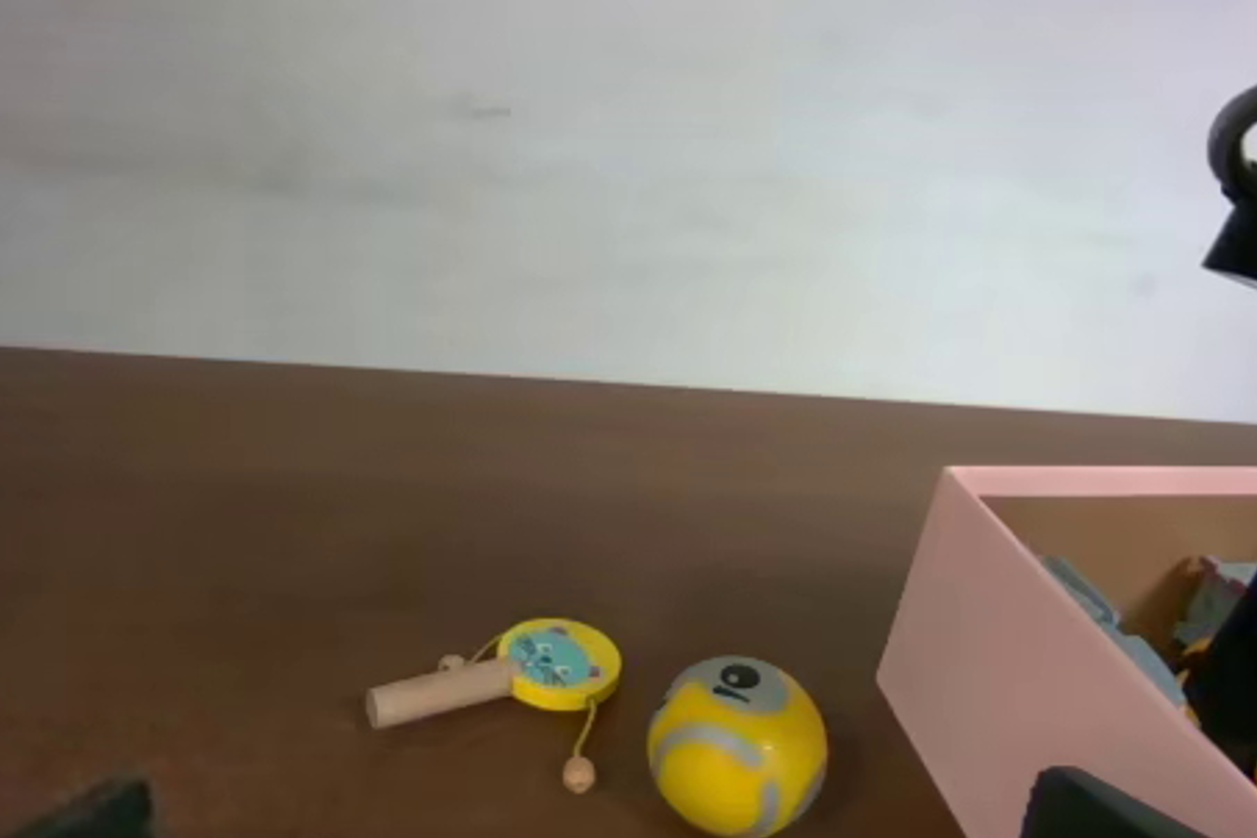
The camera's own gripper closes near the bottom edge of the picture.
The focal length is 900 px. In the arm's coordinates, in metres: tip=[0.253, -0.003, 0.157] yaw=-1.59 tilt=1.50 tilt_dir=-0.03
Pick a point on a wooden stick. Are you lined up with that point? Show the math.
Wooden stick: pixel (442, 692)
Spot straight below the gripper: below the image
Offset right in the image: about -0.044 m
Offset up in the image: about 0.186 m
Image right, in the arm's axes = (cos(yaw), sin(yaw)) = (cos(-1.59), sin(-1.59)) = (-0.019, -1.000)
Image up, in the arm's axes = (-sin(yaw), cos(yaw)) = (1.000, -0.019)
Move = offset right * image right + offset up * image up = -0.044 * (-0.019, -1.000) + 0.186 * (1.000, -0.019) = (0.187, 0.040) m
Goal = tip + move = (0.253, -0.003) + (0.187, 0.040) = (0.440, 0.037) m
Length of the move = sqrt(0.187^2 + 0.040^2) = 0.191 m
Lined up (within 0.02 m)? 0.191 >= 0.02, so no
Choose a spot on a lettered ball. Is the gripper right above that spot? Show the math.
Lettered ball: pixel (739, 736)
Spot straight below the gripper: below the image
Offset right in the image: about 0.053 m
Offset up in the image: about 0.134 m
Image right, in the arm's axes = (cos(yaw), sin(yaw)) = (cos(-1.59), sin(-1.59)) = (-0.019, -1.000)
Image up, in the arm's axes = (-sin(yaw), cos(yaw)) = (1.000, -0.019)
Move = offset right * image right + offset up * image up = 0.053 * (-0.019, -1.000) + 0.134 * (1.000, -0.019) = (0.133, -0.056) m
Goal = tip + move = (0.253, -0.003) + (0.133, -0.056) = (0.386, -0.059) m
Length of the move = sqrt(0.133^2 + (-0.056)^2) = 0.144 m
Lined up (within 0.02 m)? 0.144 >= 0.02, so no
